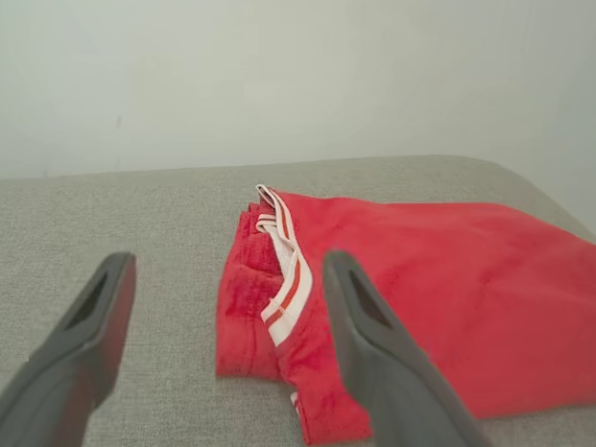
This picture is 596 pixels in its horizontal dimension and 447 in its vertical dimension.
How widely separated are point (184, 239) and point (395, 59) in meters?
0.40

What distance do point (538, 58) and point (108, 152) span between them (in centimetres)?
57.8

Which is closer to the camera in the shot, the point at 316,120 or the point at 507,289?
the point at 507,289

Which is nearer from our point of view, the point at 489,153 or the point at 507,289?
the point at 507,289

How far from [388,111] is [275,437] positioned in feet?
1.65

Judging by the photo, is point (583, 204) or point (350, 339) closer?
point (350, 339)

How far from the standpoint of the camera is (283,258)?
291mm

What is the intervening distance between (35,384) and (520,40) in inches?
26.94

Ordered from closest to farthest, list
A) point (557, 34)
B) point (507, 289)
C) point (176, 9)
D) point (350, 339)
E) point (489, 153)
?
point (350, 339) < point (507, 289) < point (176, 9) < point (557, 34) < point (489, 153)

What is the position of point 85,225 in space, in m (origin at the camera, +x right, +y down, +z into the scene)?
(-0.168, 0.002, 0.356)

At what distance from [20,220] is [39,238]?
41 mm

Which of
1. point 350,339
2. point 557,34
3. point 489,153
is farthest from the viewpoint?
point 489,153

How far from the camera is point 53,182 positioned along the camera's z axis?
1.411ft

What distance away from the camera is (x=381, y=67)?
608mm

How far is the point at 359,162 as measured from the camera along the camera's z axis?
1.613 ft

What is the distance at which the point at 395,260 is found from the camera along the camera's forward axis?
28.1 centimetres

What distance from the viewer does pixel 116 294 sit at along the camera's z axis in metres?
0.09

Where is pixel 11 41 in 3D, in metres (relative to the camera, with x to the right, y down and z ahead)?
(-0.342, -0.218, 0.517)

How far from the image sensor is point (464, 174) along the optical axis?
0.49m

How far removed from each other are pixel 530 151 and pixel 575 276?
0.48 meters

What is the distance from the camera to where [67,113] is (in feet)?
1.89

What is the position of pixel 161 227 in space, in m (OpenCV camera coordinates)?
(-0.107, 0.004, 0.357)

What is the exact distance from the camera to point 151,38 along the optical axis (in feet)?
1.78
